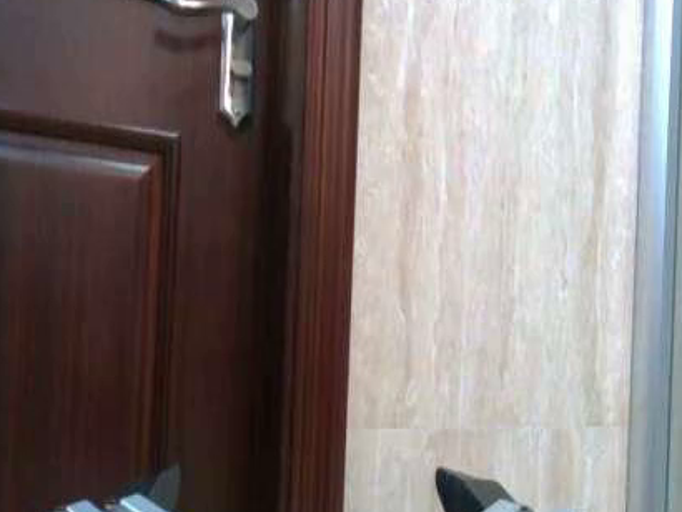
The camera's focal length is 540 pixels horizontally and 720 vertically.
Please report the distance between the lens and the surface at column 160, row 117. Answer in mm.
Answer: 680 millimeters.
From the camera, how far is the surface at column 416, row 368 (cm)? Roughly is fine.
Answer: 71 centimeters.
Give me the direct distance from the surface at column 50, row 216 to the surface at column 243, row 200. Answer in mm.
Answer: 239 millimeters.
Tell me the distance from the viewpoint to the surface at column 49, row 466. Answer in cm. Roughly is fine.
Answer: 61 centimeters.
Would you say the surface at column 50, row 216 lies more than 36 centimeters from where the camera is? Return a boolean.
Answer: True
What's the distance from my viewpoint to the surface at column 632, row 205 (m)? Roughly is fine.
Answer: 0.89 meters.
